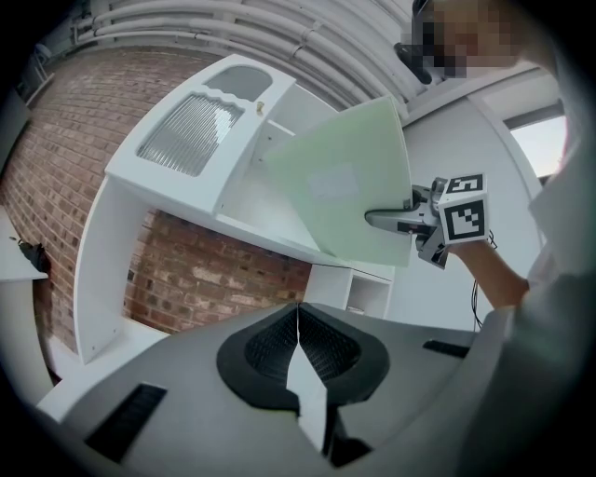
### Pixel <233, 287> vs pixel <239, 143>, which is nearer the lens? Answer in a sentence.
Pixel <239, 143> is closer.

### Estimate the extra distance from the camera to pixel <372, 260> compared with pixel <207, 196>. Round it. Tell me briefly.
8cm, approximately.

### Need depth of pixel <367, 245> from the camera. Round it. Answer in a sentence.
The depth is 30cm.

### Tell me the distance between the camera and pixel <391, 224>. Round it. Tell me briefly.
20cm from the camera.

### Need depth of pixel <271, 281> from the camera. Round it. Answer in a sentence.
Its depth is about 62cm.

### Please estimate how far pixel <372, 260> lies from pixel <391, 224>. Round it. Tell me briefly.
About 15cm, straight-line.

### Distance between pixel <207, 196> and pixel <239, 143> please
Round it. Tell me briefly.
Around 15cm, point to point.

